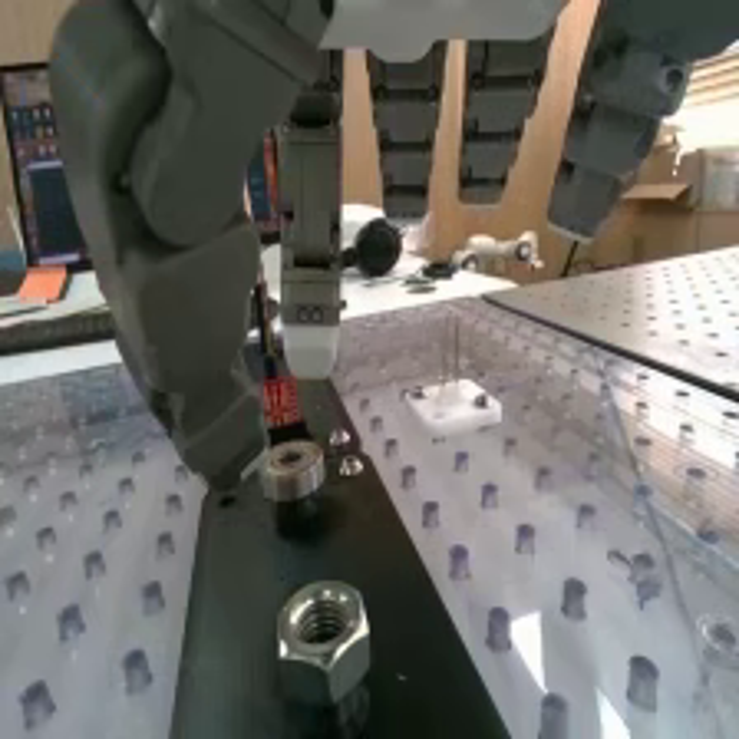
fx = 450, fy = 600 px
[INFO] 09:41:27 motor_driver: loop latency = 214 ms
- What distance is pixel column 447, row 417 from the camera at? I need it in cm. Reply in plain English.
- 21.9 centimeters from the camera.
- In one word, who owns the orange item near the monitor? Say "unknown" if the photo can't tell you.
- Unknown
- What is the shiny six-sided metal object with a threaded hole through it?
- It is a hex nut.
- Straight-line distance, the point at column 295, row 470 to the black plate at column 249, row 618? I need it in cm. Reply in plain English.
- approx 4.0 centimeters
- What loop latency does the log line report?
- The log line reports a loop latency of 214 ms.
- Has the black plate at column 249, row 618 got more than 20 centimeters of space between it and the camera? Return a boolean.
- False
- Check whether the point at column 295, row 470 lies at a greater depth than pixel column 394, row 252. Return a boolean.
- False
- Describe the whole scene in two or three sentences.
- A dark grey robotic hand reaches down over a black strip with metal hardware on it. Around the strip is a clear surface over a board with rows of holes. In the background are a screen, a white table with assorted items, and cardboard boxes.
